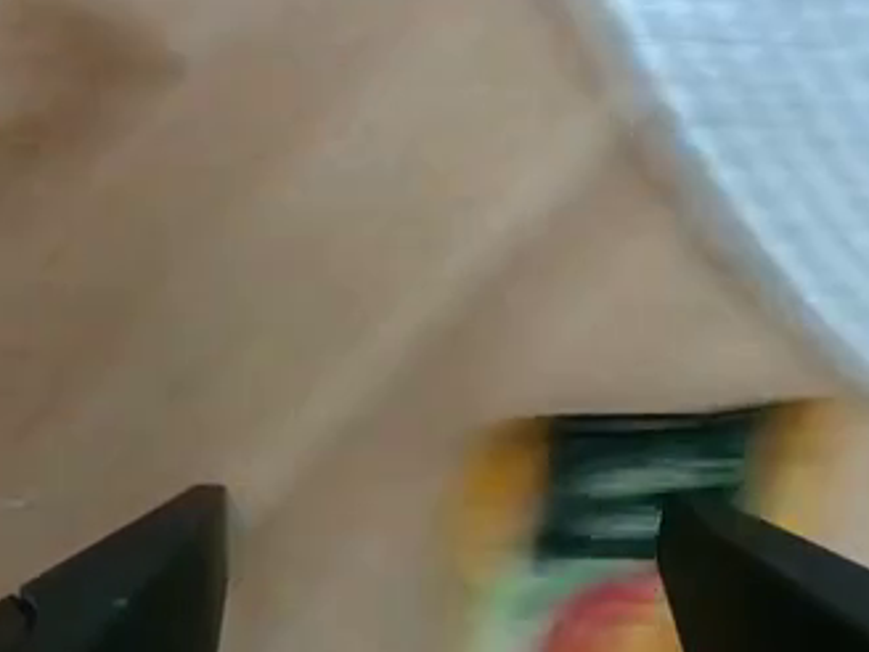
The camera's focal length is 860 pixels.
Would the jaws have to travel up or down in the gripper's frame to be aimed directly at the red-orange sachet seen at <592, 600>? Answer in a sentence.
In the end effector's frame, the vertical direction toward the red-orange sachet seen at <592, 600> is down.
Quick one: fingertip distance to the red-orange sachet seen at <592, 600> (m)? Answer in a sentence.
From the end effector fingertips to the red-orange sachet seen at <592, 600> it is 0.036 metres.
